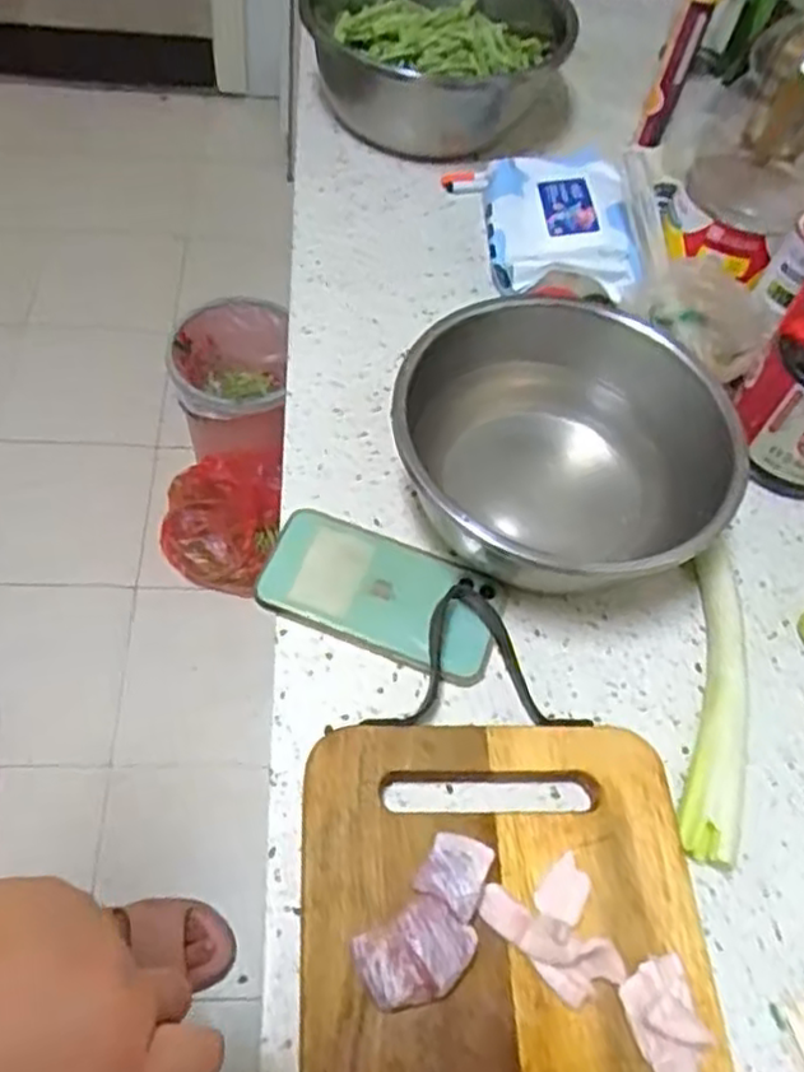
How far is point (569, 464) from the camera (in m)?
0.498
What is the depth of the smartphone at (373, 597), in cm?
52.9
